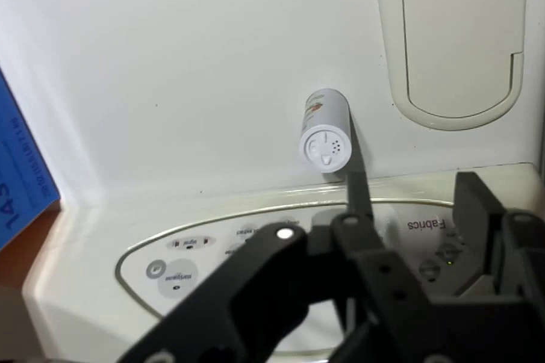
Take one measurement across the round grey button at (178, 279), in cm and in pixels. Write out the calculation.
Physical size ≈ 3.6 cm
Edges: (168, 297), (190, 260)
Size in the image = √((190 - 168)² + (297 - 260)²) = 43 px
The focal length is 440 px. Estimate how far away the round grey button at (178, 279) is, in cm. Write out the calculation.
Distance from the camera = focal length · physical size / size in the image = 440 · 3.6 / 43 = 36.8 cm
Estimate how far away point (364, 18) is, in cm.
37.9
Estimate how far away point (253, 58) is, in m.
0.396
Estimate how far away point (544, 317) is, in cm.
8.3
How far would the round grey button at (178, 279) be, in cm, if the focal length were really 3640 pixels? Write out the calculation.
Distance from the camera = focal length · physical size / size in the image = 3640 · 3.6 / 43 = 304.7 cm
